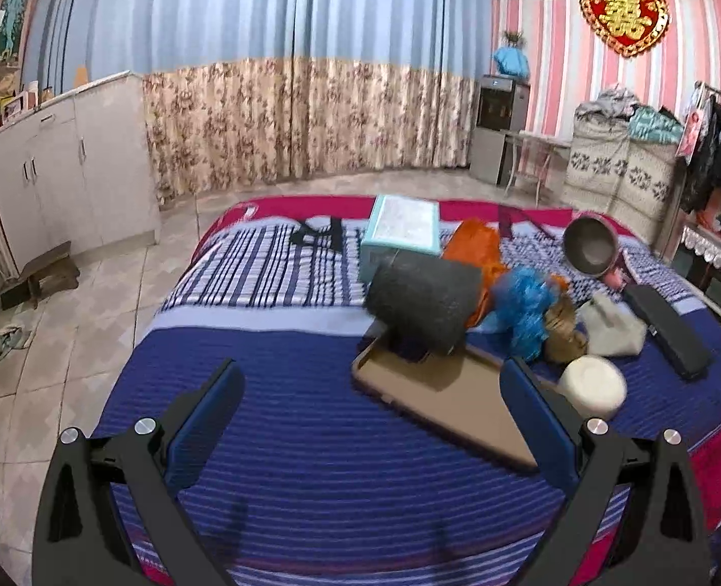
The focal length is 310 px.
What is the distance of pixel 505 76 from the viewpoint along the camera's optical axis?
6.679ft

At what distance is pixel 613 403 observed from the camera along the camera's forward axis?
0.540 feet

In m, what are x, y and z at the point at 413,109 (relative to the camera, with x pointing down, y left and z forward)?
(-1.559, -0.448, 2.335)

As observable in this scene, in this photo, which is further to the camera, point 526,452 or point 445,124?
point 445,124

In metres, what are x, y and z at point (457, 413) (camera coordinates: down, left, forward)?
(0.080, -0.063, 0.190)

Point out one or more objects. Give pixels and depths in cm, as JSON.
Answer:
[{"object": "teal box", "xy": [403, 230], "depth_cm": 29.2}, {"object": "striped bed", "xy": [294, 438], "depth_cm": 17.0}, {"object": "dark grey felt holder", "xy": [426, 306], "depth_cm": 20.2}]

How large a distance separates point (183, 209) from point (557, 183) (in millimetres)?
2808

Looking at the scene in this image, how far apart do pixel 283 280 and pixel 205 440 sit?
0.733 ft

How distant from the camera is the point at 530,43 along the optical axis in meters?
1.851

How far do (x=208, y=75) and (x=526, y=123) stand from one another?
2.665 m

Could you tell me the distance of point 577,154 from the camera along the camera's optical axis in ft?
5.335

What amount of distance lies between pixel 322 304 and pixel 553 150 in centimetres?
258.4

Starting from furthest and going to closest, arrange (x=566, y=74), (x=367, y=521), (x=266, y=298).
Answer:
(x=566, y=74)
(x=266, y=298)
(x=367, y=521)

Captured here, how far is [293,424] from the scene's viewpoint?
0.179m

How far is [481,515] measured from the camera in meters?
0.134

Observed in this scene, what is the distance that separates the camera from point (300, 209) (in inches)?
16.30

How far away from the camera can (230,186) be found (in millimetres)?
2039

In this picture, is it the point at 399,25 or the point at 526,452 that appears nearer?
the point at 526,452
